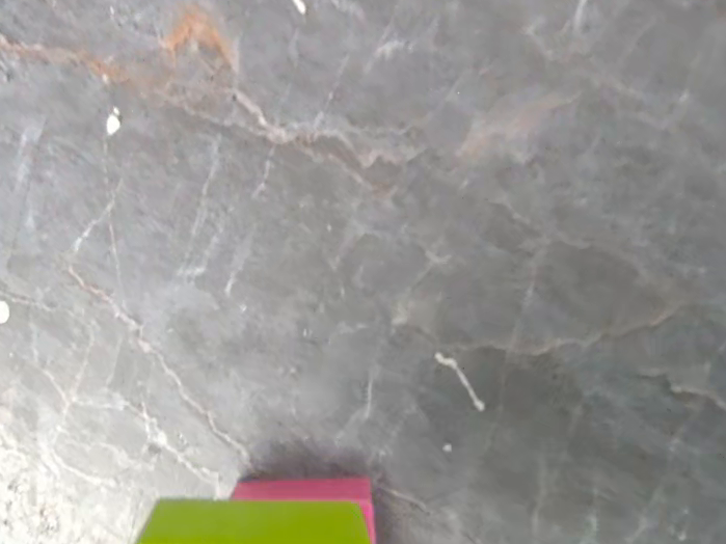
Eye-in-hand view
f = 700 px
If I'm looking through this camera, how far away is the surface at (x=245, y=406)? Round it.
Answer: 16 cm.
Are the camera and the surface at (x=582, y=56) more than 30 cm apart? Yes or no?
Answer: No.
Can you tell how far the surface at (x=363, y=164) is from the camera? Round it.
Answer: 17 cm.
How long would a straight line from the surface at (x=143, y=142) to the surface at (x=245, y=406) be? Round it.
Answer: 6 cm.
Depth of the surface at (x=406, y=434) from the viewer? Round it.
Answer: 17 cm.
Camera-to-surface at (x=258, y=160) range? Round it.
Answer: 17 cm.
